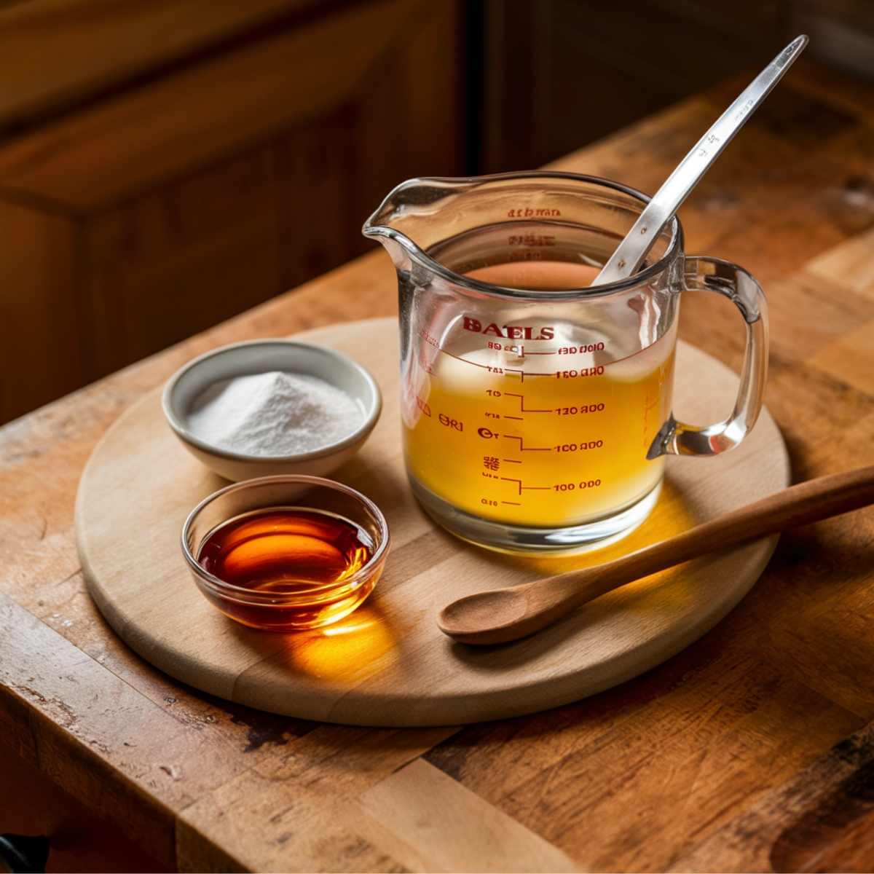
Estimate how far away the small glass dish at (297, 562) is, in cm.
78.0
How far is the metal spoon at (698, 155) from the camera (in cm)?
77.7
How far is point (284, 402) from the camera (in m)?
0.85
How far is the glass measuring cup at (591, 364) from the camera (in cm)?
77.9
